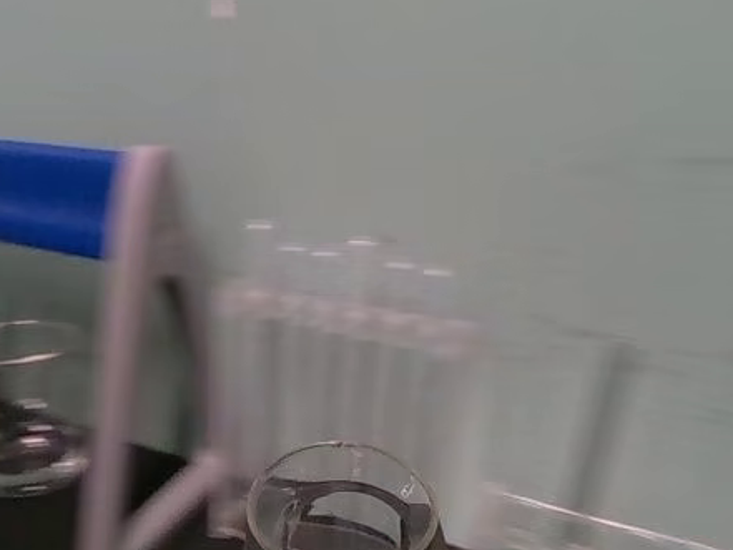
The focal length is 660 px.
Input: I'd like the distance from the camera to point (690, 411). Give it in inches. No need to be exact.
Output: Estimated at 16 inches.
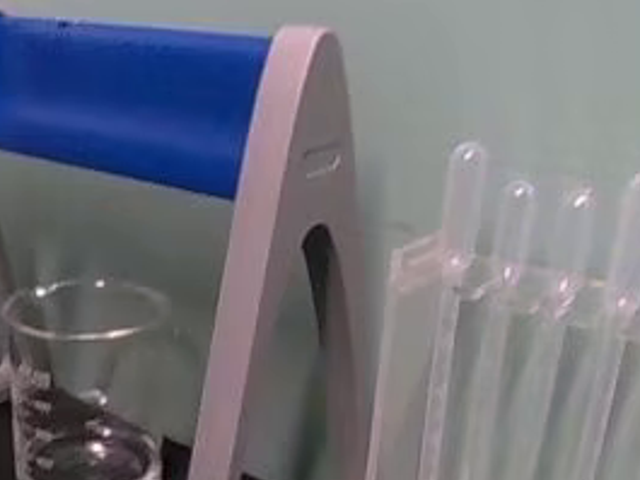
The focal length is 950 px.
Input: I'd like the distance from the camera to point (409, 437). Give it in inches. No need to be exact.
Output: Estimated at 18 inches.
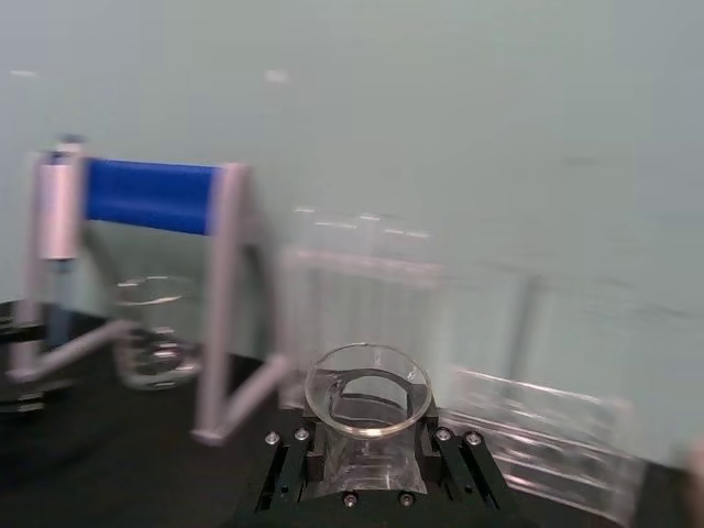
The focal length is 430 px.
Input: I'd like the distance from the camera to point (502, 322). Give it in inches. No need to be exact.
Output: Estimated at 17 inches.
